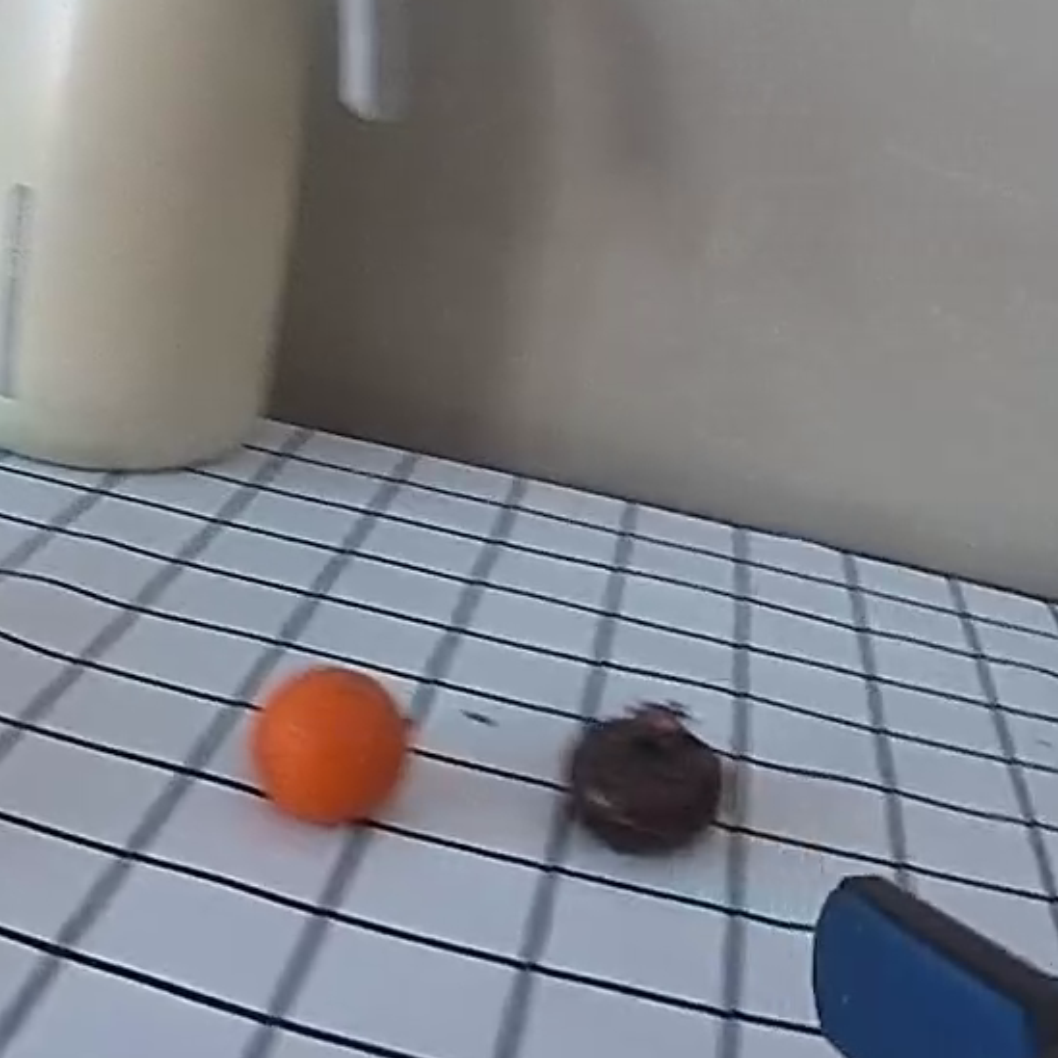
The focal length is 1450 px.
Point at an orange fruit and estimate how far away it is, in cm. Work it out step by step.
Location: (330, 739)
Edge pixels: (251, 745), (407, 745)
Apparent size = 407 - 251 = 156 px
True size ≈ 3.8 cm
Distance = focal length · true size / apparent size = 1450 · 3.8 / 156 = 35.3 cm
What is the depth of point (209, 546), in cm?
50.4
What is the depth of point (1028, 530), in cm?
60.5
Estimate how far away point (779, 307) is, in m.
0.604
